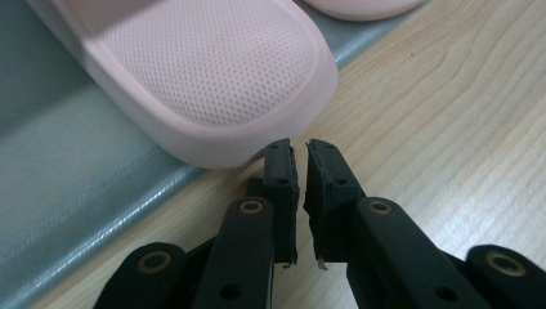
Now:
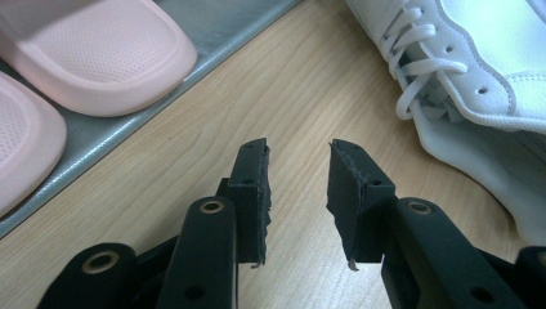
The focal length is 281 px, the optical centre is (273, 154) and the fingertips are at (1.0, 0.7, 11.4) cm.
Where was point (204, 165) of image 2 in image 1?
[454, 89]
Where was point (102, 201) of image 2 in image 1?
[348, 110]
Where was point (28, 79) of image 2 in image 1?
out of view
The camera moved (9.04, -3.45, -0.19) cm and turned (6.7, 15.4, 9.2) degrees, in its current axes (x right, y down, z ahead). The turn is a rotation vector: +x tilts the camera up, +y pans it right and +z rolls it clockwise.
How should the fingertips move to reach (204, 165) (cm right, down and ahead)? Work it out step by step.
Same point in image 1: (454, 89)
Lens distortion: small
With the camera's turn undone = (454, 89) rotated by (-6.7, -15.4, -9.2) degrees = (350, 110)
Shift in x = 350 - 204 = 146 px
Pixels from centre = 350 - 273 = 77 px
Depth = (focal length * move right - pixels from centre * move ahead) / shift = (281 * 9.04 - 77 * (-0.19)) / 146 = (2540.24 - (-14.63)) / 146 = 2554.87 / 146 = 17.5 cm
Right of the camera = (x - centre x) * depth / focal length = (204 - 273) * 17.5 / 281 = -4.3 cm
Down from the camera = (y - centre y) * depth / focal length = (165 - 154) * 17.5 / 281 = 0.7 cm
From the fingertips = (right, down, depth) - fingertips = (-4.3, 0.7, 17.5) - (1.0, 0.7, 11.4) = (-5.3, 0.0, 6.1) cm
If I closed now, would that point be between the fingertips? no
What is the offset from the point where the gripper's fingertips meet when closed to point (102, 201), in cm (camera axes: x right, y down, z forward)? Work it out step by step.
Same point in image 1: (348, 110)
Lens distortion: small
With the camera's turn undone = (348, 110) rotated by (-6.7, -15.4, -9.2) degrees = (266, 139)
Shift in x = 266 - 102 = 164 px
Pixels from centre = 266 - 273 = -7 px
Depth = (focal length * move right - pixels from centre * move ahead) / shift = (281 * 9.04 - (-7) * (-0.19)) / 164 = (2540.24 - 1.33) / 164 = 2538.91 / 164 = 15.5 cm
Right of the camera = (x - centre x) * depth / focal length = (102 - 273) * 15.5 / 281 = -9.4 cm
Down from the camera = (y - centre y) * depth / focal length = (201 - 154) * 15.5 / 281 = 2.6 cm
From the fingertips = (right, down, depth) - fingertips = (-9.4, 2.6, 15.5) - (1.0, 0.7, 11.4) = (-10.4, 1.9, 4.1) cm
If I closed now, would that point be between the fingertips? no
